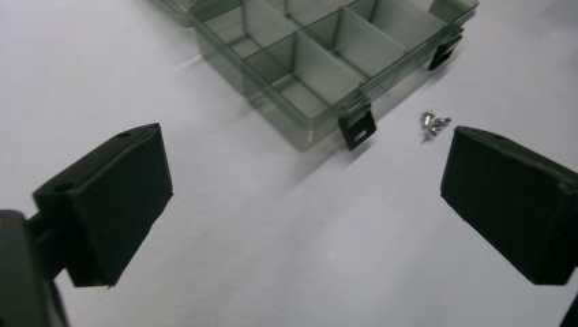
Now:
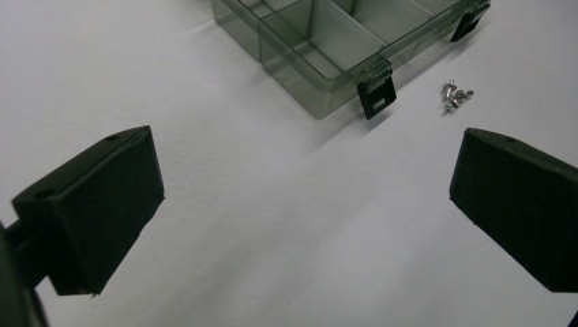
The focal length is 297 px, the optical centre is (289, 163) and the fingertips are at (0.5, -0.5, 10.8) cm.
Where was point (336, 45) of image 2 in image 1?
[318, 78]
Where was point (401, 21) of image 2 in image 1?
[379, 54]
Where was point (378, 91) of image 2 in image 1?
[359, 124]
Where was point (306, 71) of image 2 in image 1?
[287, 109]
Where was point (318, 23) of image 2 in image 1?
[300, 57]
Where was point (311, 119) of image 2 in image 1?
[296, 151]
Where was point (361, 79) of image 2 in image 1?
[342, 115]
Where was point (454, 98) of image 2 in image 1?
[432, 126]
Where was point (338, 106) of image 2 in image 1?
[322, 138]
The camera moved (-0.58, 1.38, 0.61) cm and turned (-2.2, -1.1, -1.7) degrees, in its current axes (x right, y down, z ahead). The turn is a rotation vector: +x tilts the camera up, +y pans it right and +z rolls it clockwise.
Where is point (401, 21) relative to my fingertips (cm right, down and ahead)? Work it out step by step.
Same point in image 1: (379, 54)
Lens distortion: small
Corrected for the turn = (379, 54) rotated by (2.2, 1.1, 1.7) degrees = (390, 43)
Disparity in y = 43 - 21 = 22 px
Pixels from centre = 43 - 163 = -120 px
Depth = (focal length * move down - pixels from centre * move ahead) / disparity = (297 * 1.38 - (-120) * 0.61) / 22 = (409.86 - (-73.2)) / 22 = 483.06 / 22 = 22.0 cm
Right of the camera ≈ 8.4 cm
Down from the camera ≈ -10.7 cm
From the fingertips = (right, down, depth) - fingertips = (8.4, -10.7, 22.0) - (0.5, -0.5, 10.8) = (7.9, -10.2, 11.2) cm
Between the fingers? no
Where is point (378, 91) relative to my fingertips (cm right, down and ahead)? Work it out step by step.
Same point in image 1: (359, 124)
Lens distortion: small
Corrected for the turn = (359, 124) rotated by (2.2, 1.1, 1.7) degrees = (367, 114)
Disparity in y = 114 - 91 = 23 px
Pixels from centre = 114 - 163 = -49 px
Depth = (focal length * move down - pixels from centre * move ahead) / disparity = (297 * 1.38 - (-49) * 0.61) / 23 = (409.86 - (-29.89)) / 23 = 439.75 / 23 = 19.1 cm
Right of the camera = (x - centre x) * depth / focal length = (378 - 289) * 19.1 / 297 = 5.7 cm
Down from the camera = (y - centre y) * depth / focal length = (91 - 163) * 19.1 / 297 = -4.6 cm
From the fingertips = (right, down, depth) - fingertips = (5.7, -4.6, 19.1) - (0.5, -0.5, 10.8) = (5.2, -4.1, 8.3) cm
Between the fingers? no
